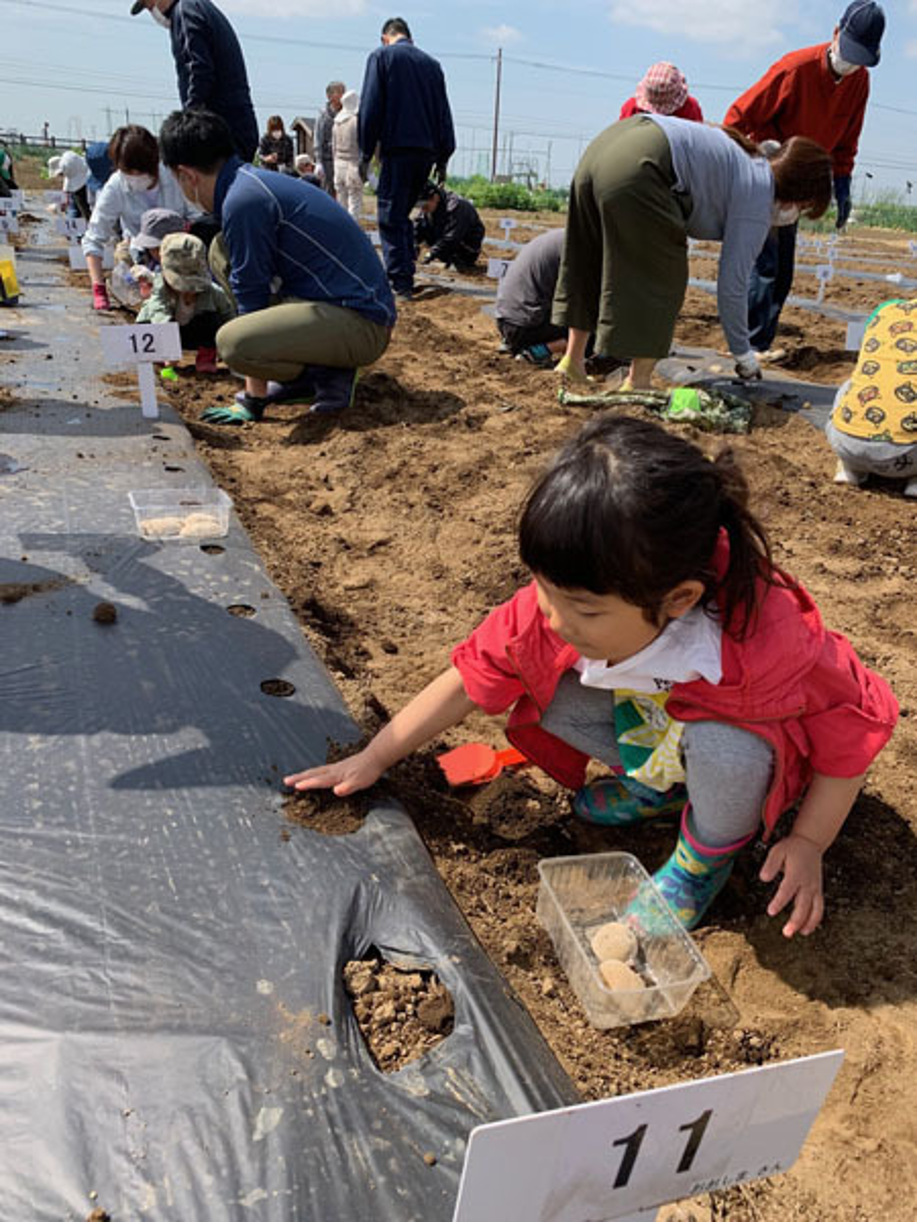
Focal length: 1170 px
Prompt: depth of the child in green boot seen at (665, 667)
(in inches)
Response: ~40.7in

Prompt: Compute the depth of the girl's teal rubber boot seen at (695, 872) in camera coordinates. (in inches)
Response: ~43.2in

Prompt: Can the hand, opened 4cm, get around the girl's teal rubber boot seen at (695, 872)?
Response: no

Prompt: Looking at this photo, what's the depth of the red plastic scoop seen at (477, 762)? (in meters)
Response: ~1.330m

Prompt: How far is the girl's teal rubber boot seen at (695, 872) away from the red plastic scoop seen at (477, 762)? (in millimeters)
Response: ~317mm

